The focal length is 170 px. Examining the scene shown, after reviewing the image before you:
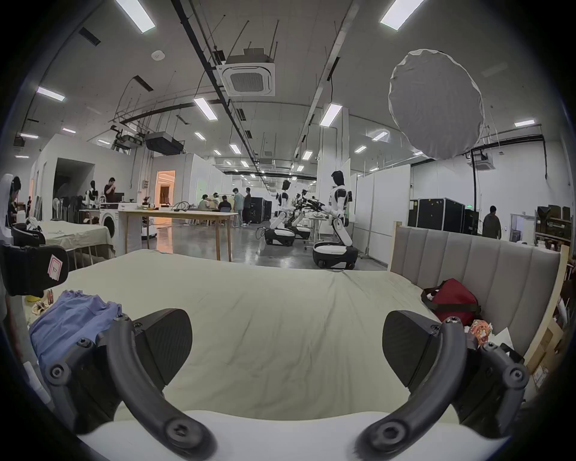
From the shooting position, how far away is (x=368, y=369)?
307 mm

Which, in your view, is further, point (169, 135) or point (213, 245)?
point (169, 135)

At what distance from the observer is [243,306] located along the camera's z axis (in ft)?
1.953

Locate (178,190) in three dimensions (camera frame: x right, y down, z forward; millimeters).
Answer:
(-4617, -1697, 6108)

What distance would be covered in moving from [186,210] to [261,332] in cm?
224.9

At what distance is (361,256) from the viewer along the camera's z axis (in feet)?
10.670

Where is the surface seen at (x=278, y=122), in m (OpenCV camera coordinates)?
(-0.445, -4.845, 6.656)

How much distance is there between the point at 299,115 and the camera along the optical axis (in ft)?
20.105

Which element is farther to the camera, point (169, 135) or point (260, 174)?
point (260, 174)

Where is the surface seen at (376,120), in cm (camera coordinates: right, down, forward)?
(369.7, -461.6, 552.3)

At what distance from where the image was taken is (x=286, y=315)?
56.4 centimetres

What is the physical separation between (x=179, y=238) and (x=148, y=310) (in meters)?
4.298

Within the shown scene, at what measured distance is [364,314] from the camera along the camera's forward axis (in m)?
0.570

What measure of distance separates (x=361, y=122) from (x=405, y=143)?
2.700 meters

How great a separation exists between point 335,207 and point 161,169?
762.8cm

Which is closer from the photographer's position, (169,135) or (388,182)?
(388,182)

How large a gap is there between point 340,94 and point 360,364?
6.641 m

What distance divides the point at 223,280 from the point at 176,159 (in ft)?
24.917

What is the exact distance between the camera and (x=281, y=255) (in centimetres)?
324.0

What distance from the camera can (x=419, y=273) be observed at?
0.784 metres

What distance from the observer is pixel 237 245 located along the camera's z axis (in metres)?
3.846

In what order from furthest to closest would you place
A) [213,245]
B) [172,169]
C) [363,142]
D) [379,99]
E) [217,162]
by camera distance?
[217,162] > [363,142] > [172,169] > [379,99] > [213,245]

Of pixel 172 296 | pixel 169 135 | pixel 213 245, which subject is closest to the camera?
pixel 172 296
